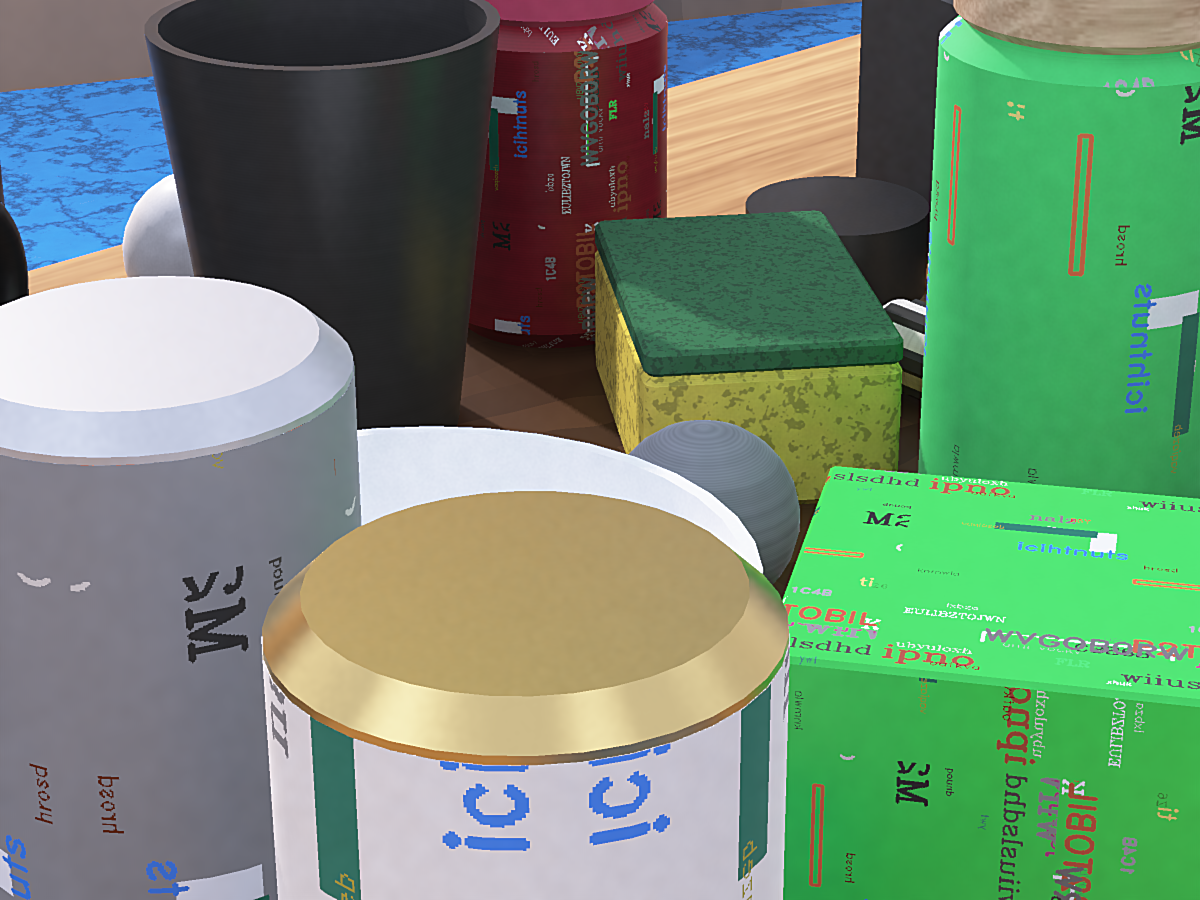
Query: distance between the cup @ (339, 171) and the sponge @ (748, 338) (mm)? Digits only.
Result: 96
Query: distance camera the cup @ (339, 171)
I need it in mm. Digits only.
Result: 576
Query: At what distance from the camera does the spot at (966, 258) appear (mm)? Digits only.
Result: 530
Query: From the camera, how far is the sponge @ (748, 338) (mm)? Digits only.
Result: 581
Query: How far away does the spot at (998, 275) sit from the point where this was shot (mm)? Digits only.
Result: 524
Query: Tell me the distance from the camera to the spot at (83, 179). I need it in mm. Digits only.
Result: 3547
